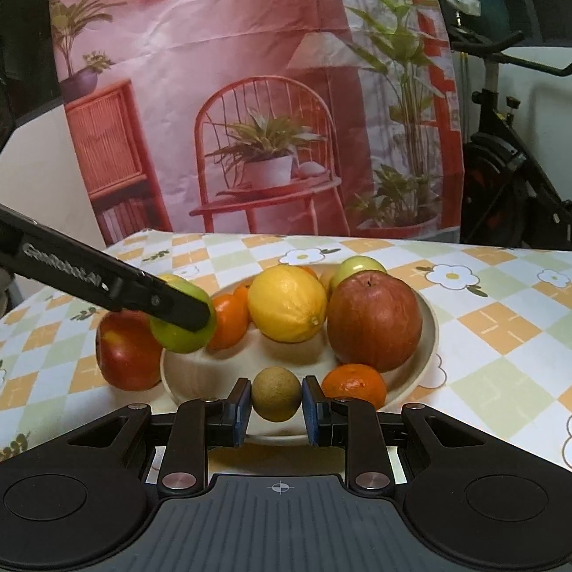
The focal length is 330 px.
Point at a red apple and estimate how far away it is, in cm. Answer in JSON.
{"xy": [129, 350], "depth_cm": 21.3}
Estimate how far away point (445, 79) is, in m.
0.814
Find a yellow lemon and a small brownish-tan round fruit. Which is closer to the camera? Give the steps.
Yellow lemon: pixel (285, 298), depth ≈ 21.7 cm
Small brownish-tan round fruit: pixel (275, 394), depth ≈ 12.9 cm
Compare the depths: 12.9 < 21.7
Closer: small brownish-tan round fruit
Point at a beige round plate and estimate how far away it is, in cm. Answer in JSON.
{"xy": [202, 374], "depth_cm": 23.7}
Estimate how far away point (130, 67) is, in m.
0.642
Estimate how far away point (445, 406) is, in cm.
17.3
